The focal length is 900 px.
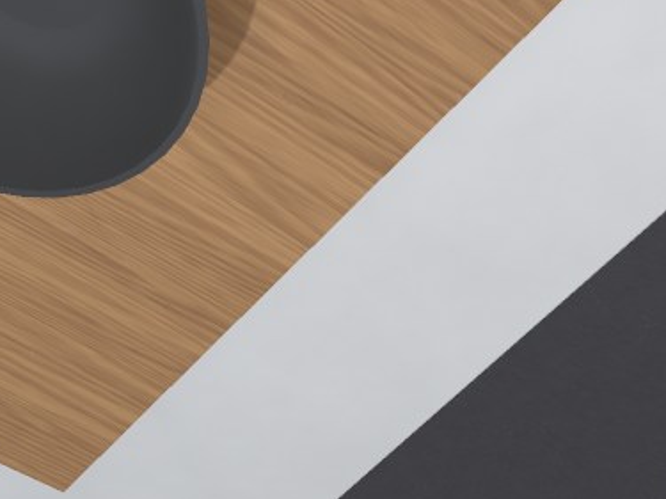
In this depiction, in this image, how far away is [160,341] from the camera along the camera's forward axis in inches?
16.43

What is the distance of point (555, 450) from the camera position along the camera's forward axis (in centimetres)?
190.2

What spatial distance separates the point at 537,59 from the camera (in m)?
0.312

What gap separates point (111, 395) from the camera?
0.446m

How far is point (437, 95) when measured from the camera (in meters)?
0.321

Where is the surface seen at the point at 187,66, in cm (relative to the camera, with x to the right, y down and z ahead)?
(-4.6, -5.8, 28.1)

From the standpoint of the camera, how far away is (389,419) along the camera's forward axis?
0.445 meters

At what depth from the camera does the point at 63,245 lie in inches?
15.05

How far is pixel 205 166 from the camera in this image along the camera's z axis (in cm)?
34.9

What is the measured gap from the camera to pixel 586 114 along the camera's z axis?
32.5 centimetres
